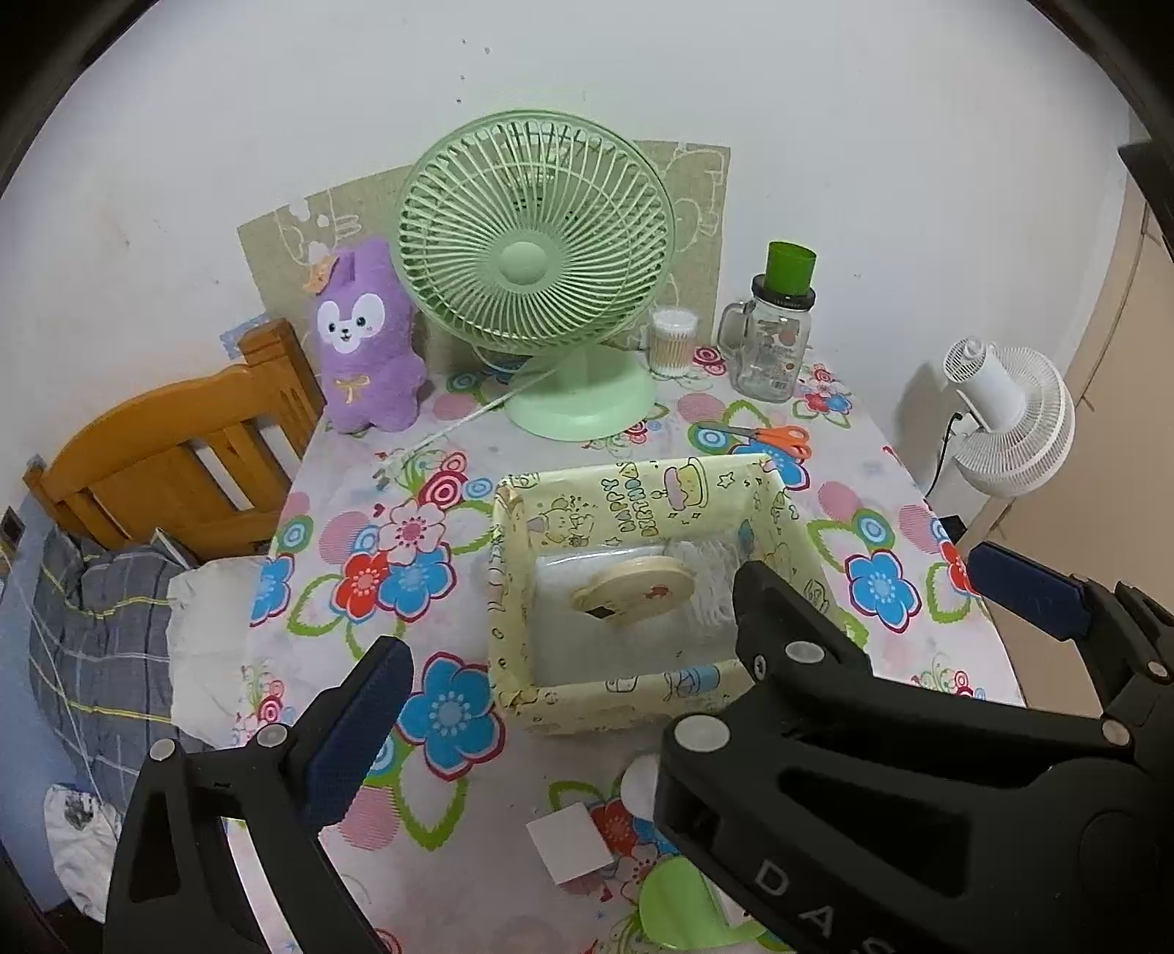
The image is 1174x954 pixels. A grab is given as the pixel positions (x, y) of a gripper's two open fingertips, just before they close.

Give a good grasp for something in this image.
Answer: [[528, 859], [615, 823]]

